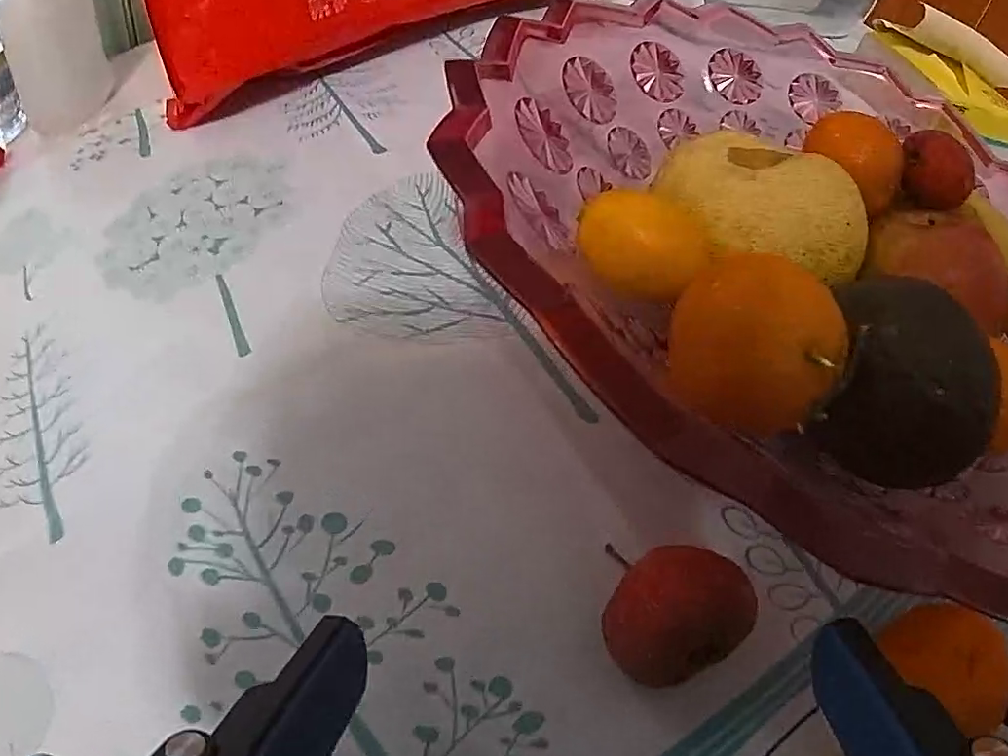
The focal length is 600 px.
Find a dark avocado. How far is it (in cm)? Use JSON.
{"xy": [913, 411], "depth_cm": 12.3}
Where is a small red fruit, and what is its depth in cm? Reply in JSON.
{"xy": [685, 604], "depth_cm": 12.6}
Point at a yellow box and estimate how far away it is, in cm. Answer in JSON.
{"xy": [988, 112], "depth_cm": 32.0}
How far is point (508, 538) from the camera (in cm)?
15.7
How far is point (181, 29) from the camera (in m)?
0.17
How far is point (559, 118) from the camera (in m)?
0.18
